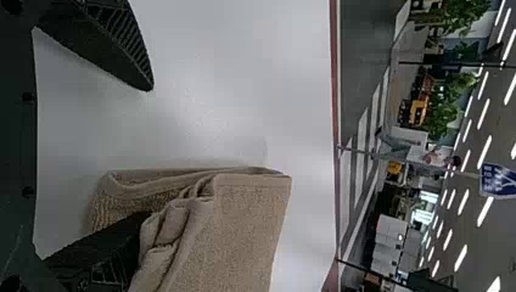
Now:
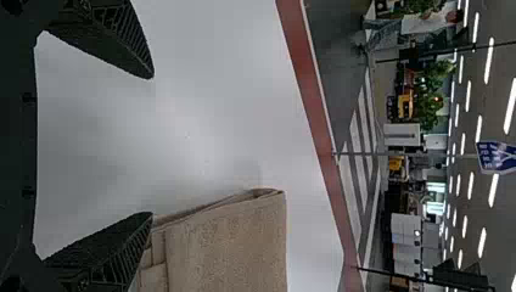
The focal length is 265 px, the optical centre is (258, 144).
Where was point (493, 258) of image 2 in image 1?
[469, 275]
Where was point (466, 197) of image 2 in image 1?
[456, 212]
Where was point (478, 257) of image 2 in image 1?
[454, 270]
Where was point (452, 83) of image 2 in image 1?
[470, 97]
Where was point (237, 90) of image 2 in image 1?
[278, 83]
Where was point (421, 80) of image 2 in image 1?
[440, 89]
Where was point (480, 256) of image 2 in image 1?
[455, 270]
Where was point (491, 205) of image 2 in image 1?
[479, 224]
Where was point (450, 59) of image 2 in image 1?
[475, 72]
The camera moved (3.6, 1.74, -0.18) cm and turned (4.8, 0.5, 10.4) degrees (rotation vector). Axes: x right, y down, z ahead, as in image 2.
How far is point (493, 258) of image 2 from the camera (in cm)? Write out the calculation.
Match in image 1: (469, 275)
Lens distortion: small
Without the rotation = (469, 275) rotated by (-4.8, -0.5, -10.4) degrees = (496, 260)
Disparity in x = 496 - 493 = 3 px, too small to triangulate
Estimated depth: about 617.4 cm
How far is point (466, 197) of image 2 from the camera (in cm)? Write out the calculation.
Match in image 1: (456, 212)
Lens distortion: small
Without the rotation = (456, 212) rotated by (-4.8, -0.5, -10.4) degrees = (467, 198)
Disparity in x = 467 - 466 = 1 px, too small to triangulate
Estimated depth: about 812.1 cm
